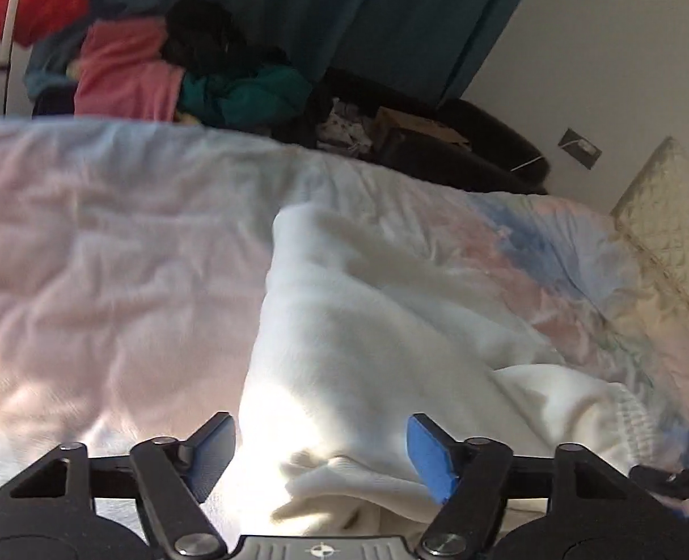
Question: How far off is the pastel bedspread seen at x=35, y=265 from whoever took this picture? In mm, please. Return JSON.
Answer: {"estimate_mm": 214}

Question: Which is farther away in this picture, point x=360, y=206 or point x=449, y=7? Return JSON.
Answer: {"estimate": "point x=449, y=7"}

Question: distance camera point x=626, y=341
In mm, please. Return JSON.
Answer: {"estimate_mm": 586}

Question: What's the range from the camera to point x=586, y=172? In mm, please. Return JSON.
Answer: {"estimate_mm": 1204}

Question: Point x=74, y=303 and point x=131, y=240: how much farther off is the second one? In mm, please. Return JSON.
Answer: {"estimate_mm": 60}

